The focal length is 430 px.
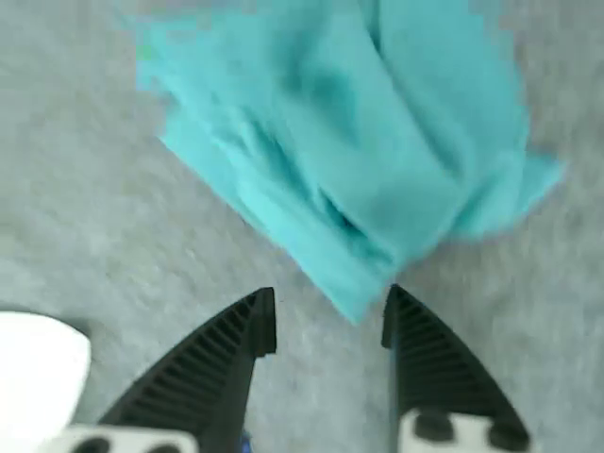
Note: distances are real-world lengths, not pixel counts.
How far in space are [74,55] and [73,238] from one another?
0.108 metres

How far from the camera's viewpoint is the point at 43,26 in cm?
25.0

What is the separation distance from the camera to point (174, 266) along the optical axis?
257 mm

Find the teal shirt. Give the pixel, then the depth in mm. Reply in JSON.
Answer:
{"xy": [358, 142], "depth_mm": 234}

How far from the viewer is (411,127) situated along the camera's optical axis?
22.8 centimetres

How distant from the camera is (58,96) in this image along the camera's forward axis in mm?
253

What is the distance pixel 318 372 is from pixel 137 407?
0.188 metres

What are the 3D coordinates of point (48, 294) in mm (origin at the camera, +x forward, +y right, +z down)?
(266, -157, 42)

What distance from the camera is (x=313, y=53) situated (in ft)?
0.763

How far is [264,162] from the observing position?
23.9 cm

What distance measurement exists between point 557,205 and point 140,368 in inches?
10.36

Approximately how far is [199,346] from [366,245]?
0.151m

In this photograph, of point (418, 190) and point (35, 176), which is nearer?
point (418, 190)

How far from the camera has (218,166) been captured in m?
0.247

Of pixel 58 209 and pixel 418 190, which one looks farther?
pixel 58 209

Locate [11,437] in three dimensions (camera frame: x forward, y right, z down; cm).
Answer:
(26.5, -18.1, 13.2)

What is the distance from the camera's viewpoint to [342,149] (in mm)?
233
